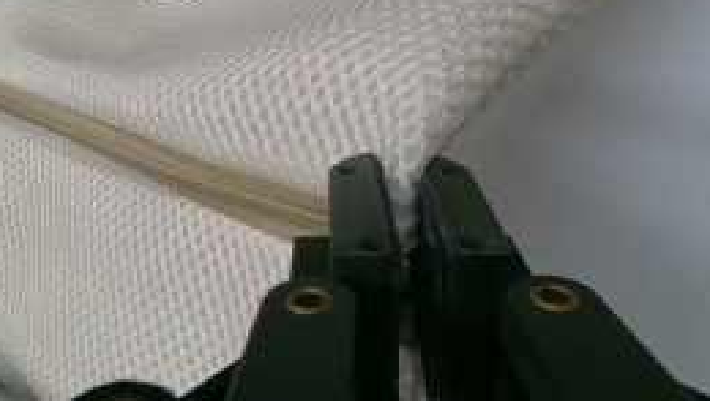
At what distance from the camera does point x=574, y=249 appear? 18.9 centimetres
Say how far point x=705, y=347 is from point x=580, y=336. 12.9 centimetres
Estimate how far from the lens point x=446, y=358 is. 7.9 centimetres
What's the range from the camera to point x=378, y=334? 7.8 centimetres
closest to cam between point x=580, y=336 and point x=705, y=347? point x=580, y=336
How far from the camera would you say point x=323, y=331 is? 6.5 centimetres
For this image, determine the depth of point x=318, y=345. 6.3 centimetres
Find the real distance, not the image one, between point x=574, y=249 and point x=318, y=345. 14.5 centimetres
